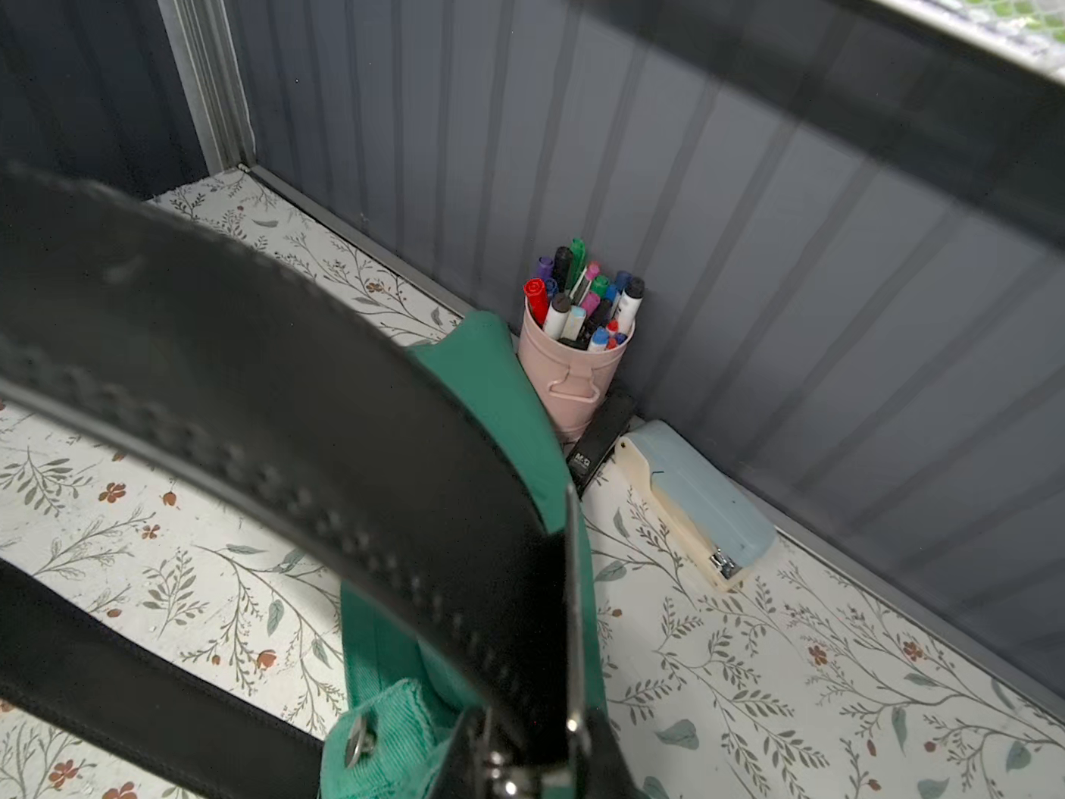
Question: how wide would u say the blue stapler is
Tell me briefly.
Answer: The estimated width of the blue stapler is 0.063m.

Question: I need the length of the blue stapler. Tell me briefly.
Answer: Judging from the image, the blue stapler is about 0.143m long.

